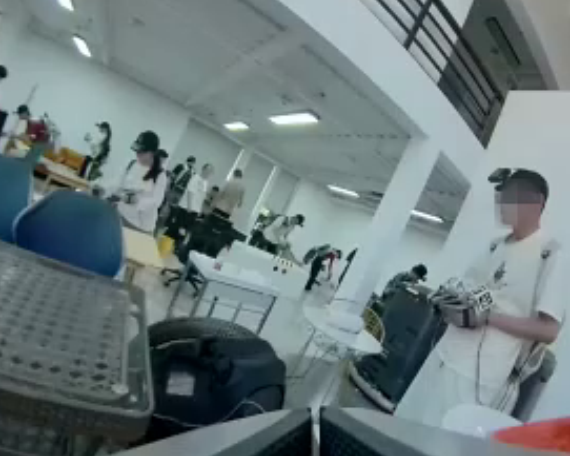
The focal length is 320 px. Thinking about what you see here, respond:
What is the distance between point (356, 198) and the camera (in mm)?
5968

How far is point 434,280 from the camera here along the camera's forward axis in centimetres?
317.4

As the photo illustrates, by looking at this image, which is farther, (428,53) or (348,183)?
(348,183)

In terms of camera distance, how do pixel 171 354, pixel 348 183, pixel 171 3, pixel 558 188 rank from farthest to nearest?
1. pixel 348 183
2. pixel 171 3
3. pixel 558 188
4. pixel 171 354

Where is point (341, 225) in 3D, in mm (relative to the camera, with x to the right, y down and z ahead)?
(1073, -47, 5952)

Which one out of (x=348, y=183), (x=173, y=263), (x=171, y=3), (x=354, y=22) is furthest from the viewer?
(x=348, y=183)

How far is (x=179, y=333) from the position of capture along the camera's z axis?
103.7 cm

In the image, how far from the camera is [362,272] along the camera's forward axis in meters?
2.863

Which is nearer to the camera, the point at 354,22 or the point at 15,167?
the point at 15,167

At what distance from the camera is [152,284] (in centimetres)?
348.8

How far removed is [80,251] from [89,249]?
0.113 ft

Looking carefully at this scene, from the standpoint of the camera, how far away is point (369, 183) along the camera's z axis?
18.058 feet

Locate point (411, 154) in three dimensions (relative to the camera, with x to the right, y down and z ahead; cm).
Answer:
(122.0, -73.3, 293.9)

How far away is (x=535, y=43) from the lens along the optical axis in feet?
11.433

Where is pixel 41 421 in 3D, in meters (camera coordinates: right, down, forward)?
(-0.414, 0.312, 0.405)

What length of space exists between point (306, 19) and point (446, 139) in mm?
1804

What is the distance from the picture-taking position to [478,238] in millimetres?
2965

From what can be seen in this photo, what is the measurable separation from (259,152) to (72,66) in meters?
3.646

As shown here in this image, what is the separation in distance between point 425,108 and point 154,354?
285.3 cm

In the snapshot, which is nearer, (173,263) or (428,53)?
(428,53)

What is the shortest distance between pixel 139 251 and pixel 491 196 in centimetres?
336.5

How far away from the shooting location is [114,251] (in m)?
1.225

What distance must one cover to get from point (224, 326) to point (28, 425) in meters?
0.741
